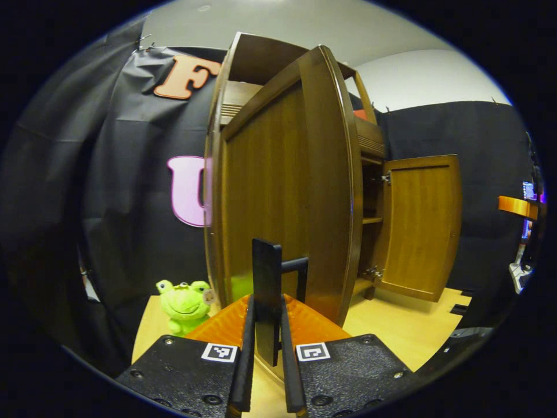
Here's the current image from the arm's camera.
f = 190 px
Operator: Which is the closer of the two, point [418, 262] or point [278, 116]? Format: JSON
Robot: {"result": "point [278, 116]"}
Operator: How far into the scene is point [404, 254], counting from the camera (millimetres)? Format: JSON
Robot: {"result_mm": 473}
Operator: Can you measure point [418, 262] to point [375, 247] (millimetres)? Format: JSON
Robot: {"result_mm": 181}
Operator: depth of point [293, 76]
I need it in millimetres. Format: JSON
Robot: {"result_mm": 136}
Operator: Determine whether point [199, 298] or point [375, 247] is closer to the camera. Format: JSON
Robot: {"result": "point [199, 298]"}
